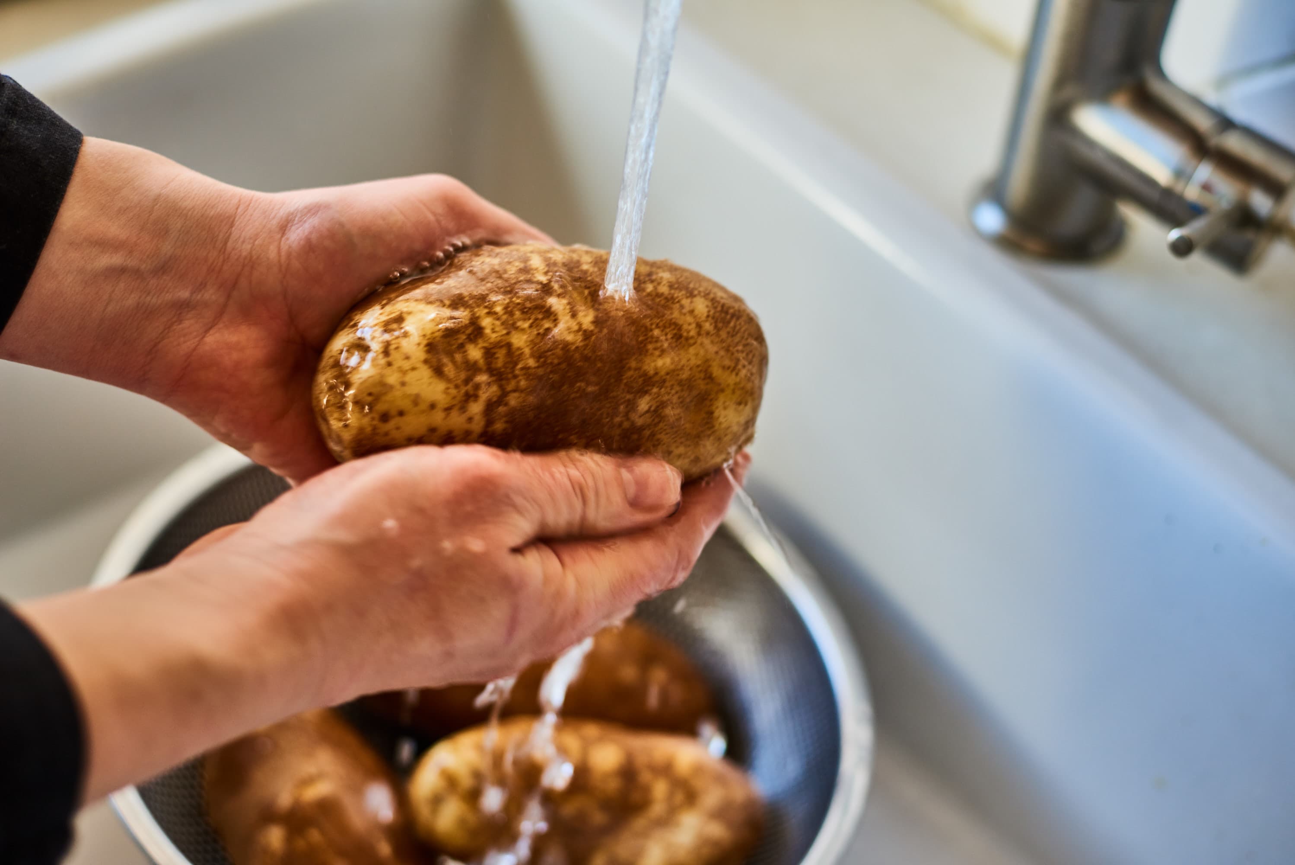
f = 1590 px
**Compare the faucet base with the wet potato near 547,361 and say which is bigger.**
The wet potato.

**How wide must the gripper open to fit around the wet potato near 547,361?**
About 0.059 metres, judging by the image.

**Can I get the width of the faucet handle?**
Best guess: 0.010 metres.

